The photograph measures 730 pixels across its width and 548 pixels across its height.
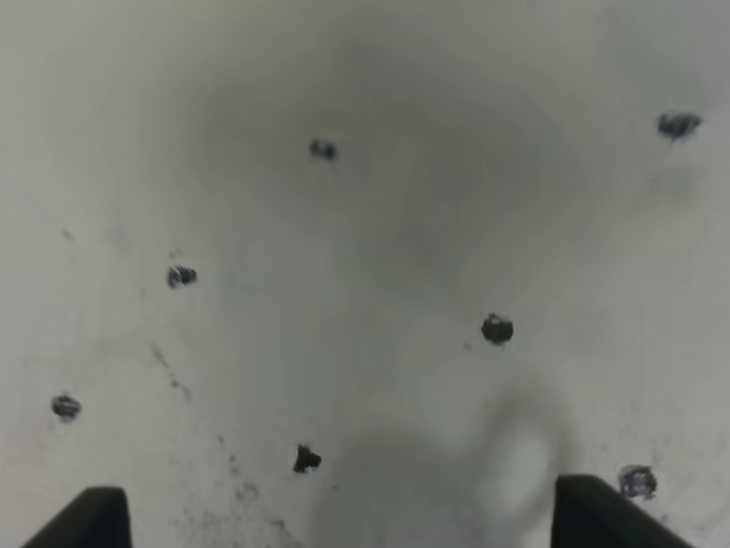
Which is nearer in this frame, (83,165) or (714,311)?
(714,311)

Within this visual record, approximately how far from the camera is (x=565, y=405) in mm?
252

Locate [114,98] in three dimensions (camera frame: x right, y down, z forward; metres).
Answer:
(-0.090, -0.063, 0.297)

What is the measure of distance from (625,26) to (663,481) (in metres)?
0.137

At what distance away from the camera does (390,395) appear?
0.266m

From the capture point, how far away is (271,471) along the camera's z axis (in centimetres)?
27.4

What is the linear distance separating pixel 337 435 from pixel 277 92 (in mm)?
117

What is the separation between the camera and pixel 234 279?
0.922 ft

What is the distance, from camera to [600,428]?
0.249 meters

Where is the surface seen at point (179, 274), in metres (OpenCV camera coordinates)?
(-0.065, 0.000, 0.286)

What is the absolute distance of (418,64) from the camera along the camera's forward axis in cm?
27.0

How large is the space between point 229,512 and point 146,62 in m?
0.160

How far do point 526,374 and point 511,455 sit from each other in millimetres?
26

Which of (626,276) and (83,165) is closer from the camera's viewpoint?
(626,276)

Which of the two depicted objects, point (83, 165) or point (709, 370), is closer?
point (709, 370)

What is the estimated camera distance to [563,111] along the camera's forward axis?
258mm

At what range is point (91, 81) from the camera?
11.79 inches

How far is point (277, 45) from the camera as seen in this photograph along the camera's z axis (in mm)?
282

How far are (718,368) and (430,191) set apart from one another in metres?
0.101

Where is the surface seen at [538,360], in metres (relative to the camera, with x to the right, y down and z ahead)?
(0.054, 0.027, 0.255)
